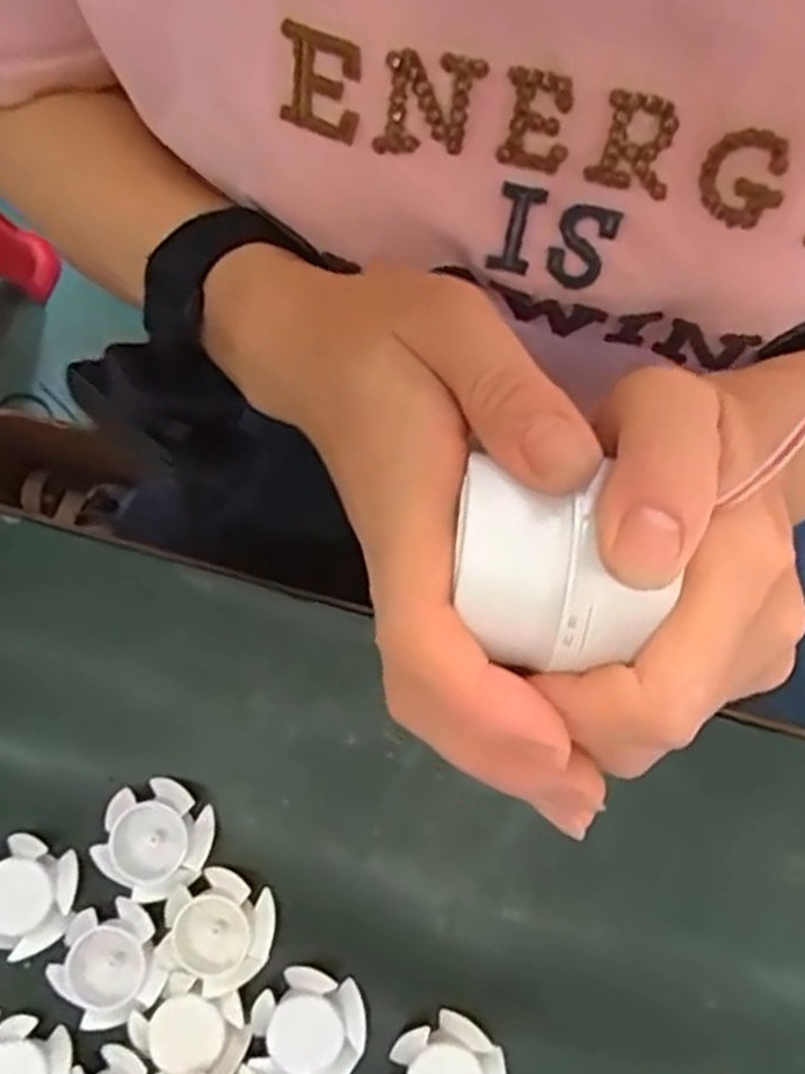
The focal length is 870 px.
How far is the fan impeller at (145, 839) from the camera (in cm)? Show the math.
Endpoints: (187, 788), (114, 882)
Actual span ≈ 4.4 cm
Apparent span = √((187 - 114)² + (882 - 788)²) = 119 px
Depth = focal length · actual span / apparent span = 870 · 4.4 / 119 = 32.2 cm
